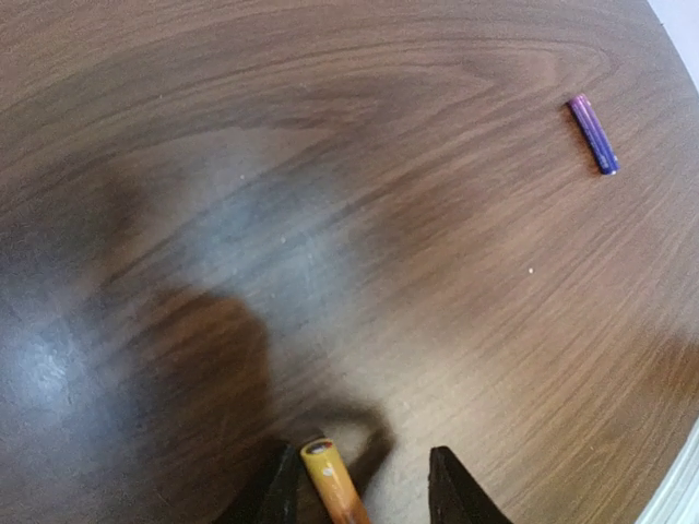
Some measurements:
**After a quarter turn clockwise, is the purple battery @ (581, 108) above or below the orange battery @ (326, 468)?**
below

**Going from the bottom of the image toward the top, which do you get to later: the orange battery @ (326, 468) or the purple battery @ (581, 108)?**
the purple battery

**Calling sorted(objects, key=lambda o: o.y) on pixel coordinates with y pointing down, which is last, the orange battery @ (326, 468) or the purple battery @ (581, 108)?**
the orange battery

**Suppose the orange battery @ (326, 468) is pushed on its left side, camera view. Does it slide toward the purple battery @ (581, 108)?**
yes

